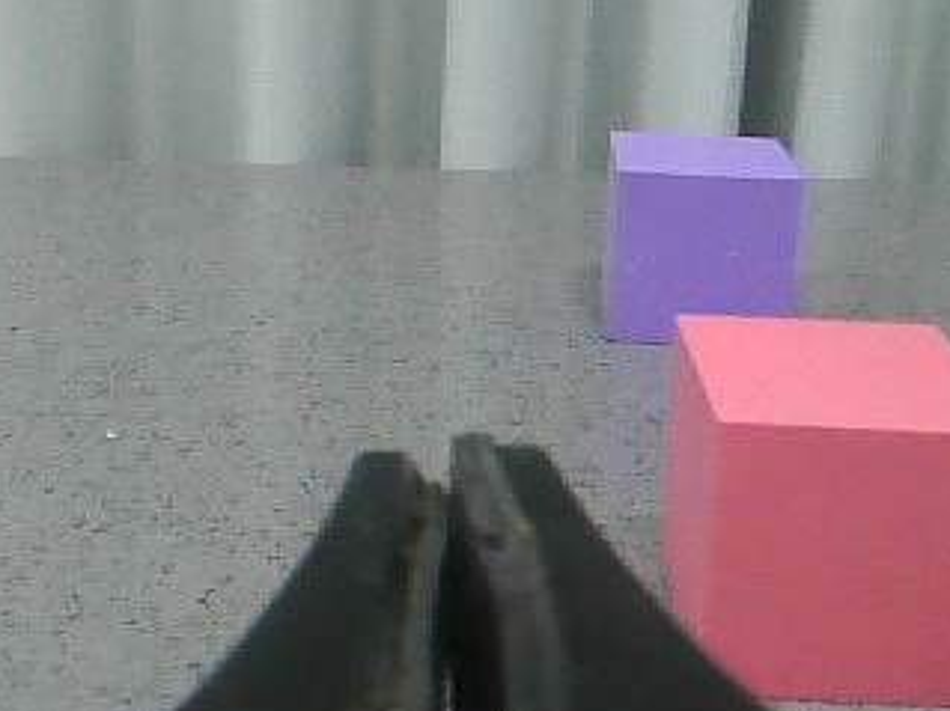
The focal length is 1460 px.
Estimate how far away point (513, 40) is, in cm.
70.8
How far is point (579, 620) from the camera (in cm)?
8.3
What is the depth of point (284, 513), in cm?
36.8
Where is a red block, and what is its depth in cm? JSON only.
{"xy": [847, 465], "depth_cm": 28.3}
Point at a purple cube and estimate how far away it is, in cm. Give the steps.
Location: (710, 206)
Endpoints: (609, 234), (797, 244)
Size in the image = √((797 − 609)² + (244 − 234)²) = 188 px
True size ≈ 6.1 cm
Depth = focal length × true size / size in the image = 1460 × 6.1 / 188 = 47.4 cm
